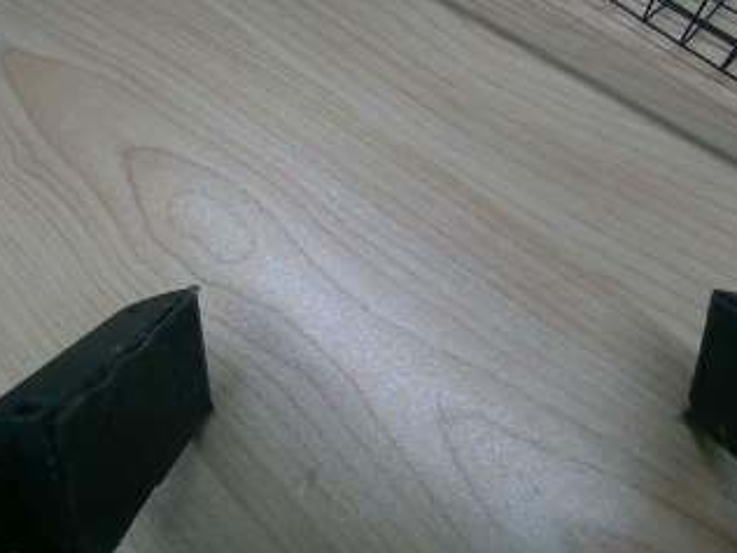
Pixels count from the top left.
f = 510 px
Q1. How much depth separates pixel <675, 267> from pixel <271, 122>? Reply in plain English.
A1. Roughly 1.0 inches farther from the camera.

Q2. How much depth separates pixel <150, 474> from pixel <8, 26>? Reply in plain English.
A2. Roughly 3.2 inches farther from the camera.

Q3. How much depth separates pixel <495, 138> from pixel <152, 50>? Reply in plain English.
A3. Roughly 0.9 inches farther from the camera.

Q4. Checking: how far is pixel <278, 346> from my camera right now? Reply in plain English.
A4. That's 4.0 inches.

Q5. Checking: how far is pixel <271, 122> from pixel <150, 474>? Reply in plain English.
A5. 3.5 inches or so.

